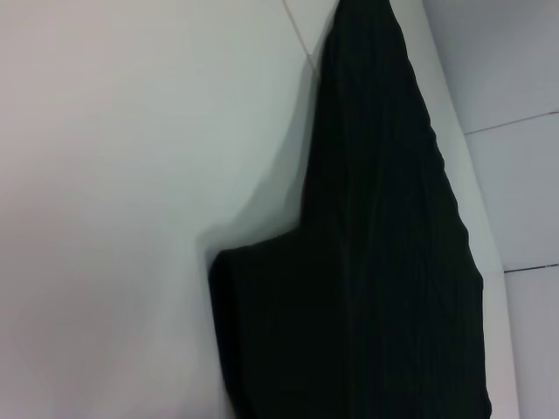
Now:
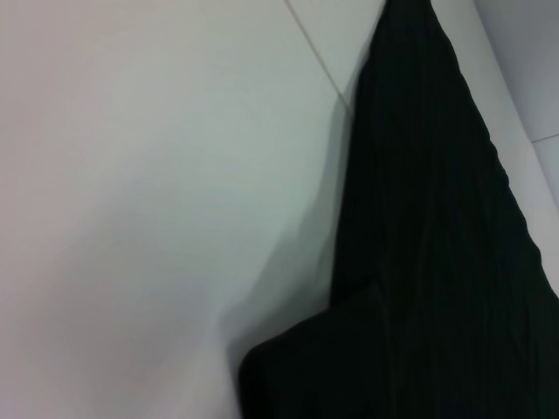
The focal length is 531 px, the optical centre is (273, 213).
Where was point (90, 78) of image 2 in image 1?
out of view
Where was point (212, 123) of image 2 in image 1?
[203, 58]
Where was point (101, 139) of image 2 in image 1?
[113, 51]
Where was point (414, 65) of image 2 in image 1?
[370, 43]
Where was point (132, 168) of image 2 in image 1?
[138, 83]
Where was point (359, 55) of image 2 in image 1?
[325, 24]
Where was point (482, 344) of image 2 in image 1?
[417, 301]
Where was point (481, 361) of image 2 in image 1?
[416, 316]
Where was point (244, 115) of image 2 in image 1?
[230, 57]
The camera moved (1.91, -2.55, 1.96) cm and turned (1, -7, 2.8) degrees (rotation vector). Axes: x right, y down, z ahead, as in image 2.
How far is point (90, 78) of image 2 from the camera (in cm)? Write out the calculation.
Match in image 1: out of view, so can't triangulate
Estimated depth ≈ 16.5 cm
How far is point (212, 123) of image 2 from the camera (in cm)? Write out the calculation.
Match in image 1: (203, 58)
Lens distortion: small
Without the rotation = (203, 58) rotated by (-1, 7, -2.8) degrees = (261, 71)
Parallax in y = 71 - 123 = -52 px
Pixels from centre = 71 - 213 = -142 px
Depth = (focal length * move down - pixels from centre * move ahead) / parallax = (531 * (-2.55) - (-142) * 1.96) / (-52) = (-1354.05 - (-278.32)) / (-52) = -1075.73 / (-52) = 20.7 cm
